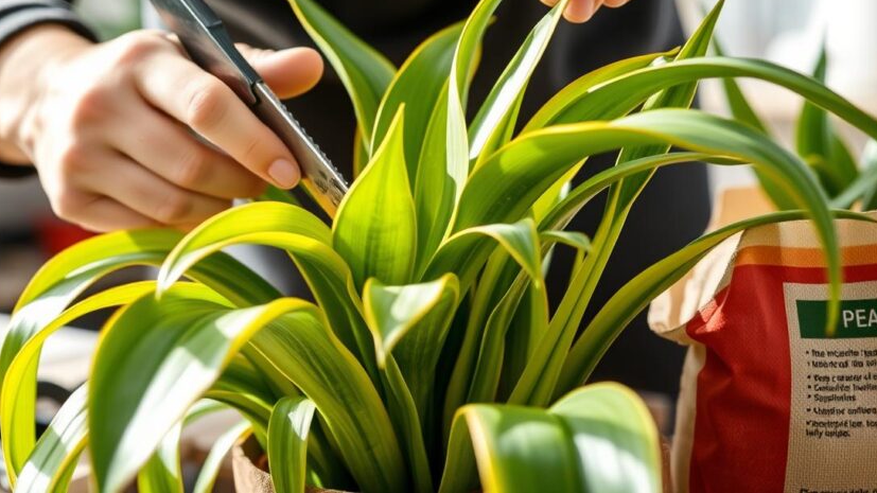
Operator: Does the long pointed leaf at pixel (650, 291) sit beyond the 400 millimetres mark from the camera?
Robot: yes
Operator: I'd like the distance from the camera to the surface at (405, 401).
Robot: 826 millimetres
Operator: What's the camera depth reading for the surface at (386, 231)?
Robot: 810 millimetres
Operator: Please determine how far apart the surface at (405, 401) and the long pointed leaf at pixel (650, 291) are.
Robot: 141 millimetres
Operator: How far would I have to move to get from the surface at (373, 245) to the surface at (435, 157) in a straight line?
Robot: 71 millimetres
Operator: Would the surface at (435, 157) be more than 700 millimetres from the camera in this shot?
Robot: yes
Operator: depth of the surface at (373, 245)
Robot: 816 millimetres
